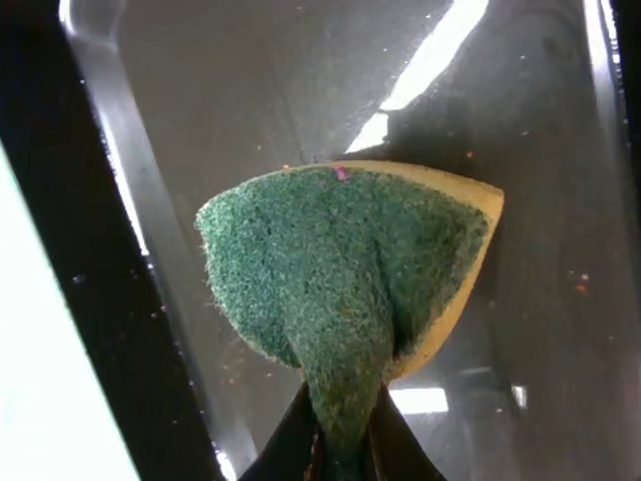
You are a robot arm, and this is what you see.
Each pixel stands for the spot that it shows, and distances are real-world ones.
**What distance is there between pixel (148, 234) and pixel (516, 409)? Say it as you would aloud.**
Sixteen centimetres.

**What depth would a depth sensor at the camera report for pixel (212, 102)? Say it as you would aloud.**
Sixteen centimetres.

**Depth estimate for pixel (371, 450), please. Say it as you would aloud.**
Seven centimetres.

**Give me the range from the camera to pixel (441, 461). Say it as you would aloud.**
Seventeen centimetres.

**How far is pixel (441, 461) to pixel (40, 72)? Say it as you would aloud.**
Twenty-one centimetres.

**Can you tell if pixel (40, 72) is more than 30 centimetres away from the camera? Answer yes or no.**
No.

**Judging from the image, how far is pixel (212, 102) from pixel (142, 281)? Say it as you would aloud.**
Eight centimetres.

